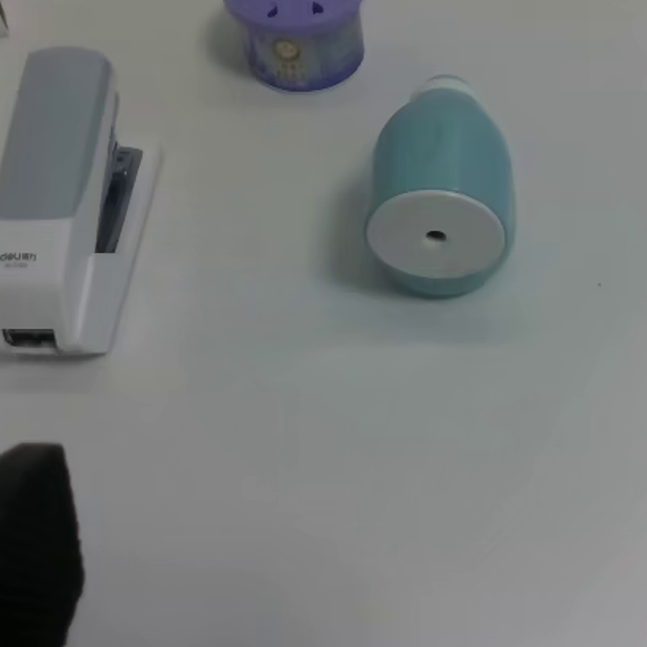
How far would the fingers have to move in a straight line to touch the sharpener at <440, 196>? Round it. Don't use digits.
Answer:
twenty-eight centimetres
